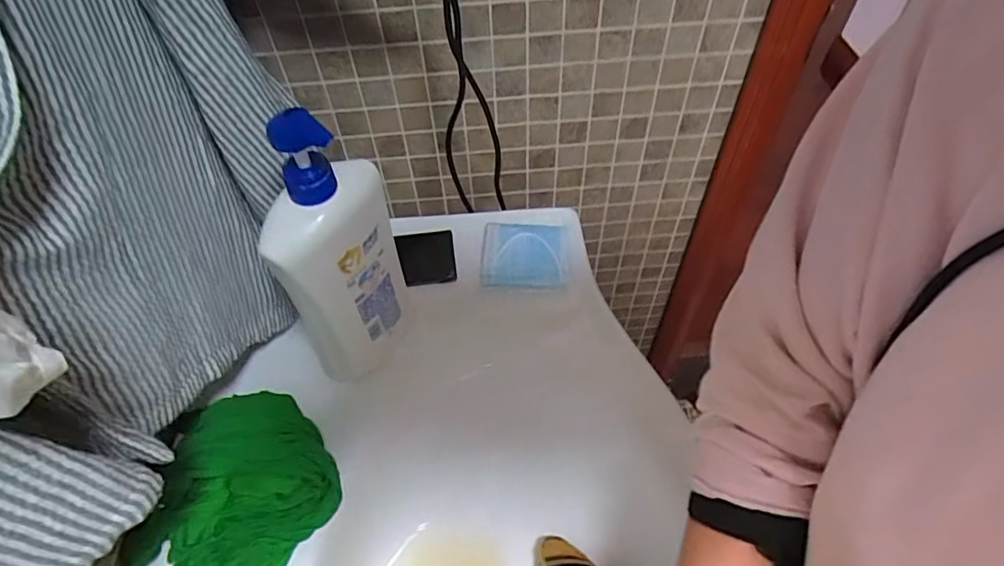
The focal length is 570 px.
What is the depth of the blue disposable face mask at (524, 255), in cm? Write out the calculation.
Edge pixels: (481, 256), (568, 256)
True size ~ 9.8 cm
Size in the image = 568 - 481 = 87 px
Depth = focal length * true size / size in the image = 570 * 9.8 / 87 = 64.2 cm
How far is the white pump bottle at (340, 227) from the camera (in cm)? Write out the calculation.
Edge pixels: (297, 107), (356, 379)
True size ~ 23.4 cm
Size in the image = sqrt((356 - 297)**2 + (379 - 107)**2) = 278 px
Depth = focal length * true size / size in the image = 570 * 23.4 / 278 = 48.0 cm
